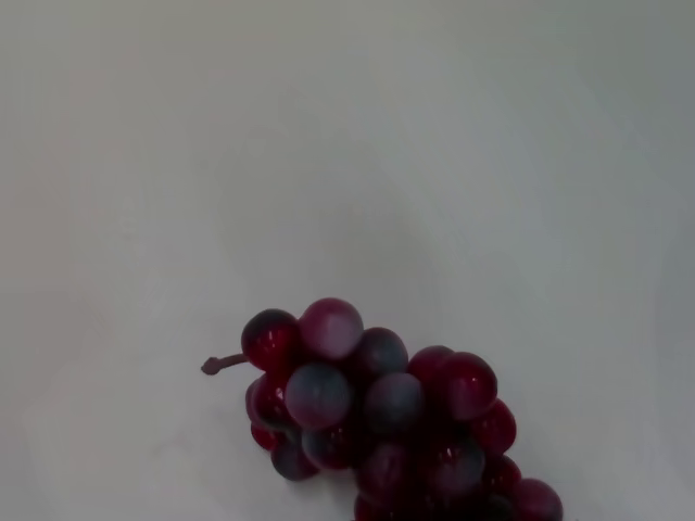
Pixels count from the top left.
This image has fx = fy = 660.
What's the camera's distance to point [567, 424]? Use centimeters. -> ~23.4 cm
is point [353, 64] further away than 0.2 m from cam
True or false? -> True
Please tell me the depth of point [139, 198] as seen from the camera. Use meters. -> ~0.305 m
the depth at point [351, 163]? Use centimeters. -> ~29.6 cm
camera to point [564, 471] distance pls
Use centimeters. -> ~22.7 cm
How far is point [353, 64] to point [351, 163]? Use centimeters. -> ~5.7 cm
